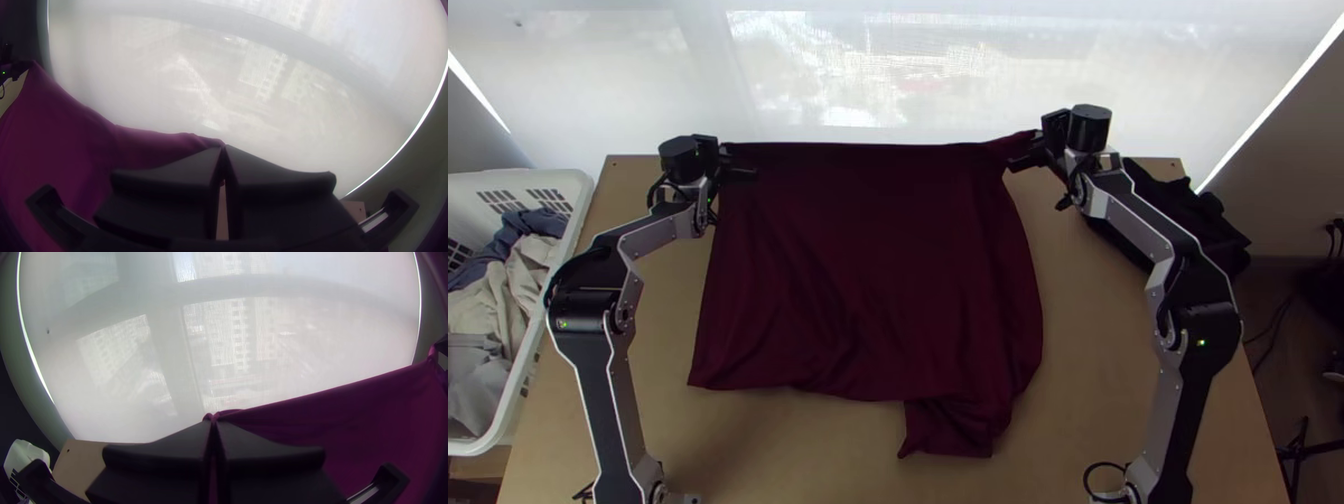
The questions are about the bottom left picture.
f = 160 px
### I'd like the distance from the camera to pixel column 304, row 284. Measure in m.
0.261 metres

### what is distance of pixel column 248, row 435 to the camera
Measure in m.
0.067 metres

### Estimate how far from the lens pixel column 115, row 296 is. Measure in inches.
10.1 inches

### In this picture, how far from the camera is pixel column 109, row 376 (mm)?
353 millimetres

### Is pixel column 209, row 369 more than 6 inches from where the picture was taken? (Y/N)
Y

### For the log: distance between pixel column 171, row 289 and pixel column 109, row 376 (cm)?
26.2 centimetres

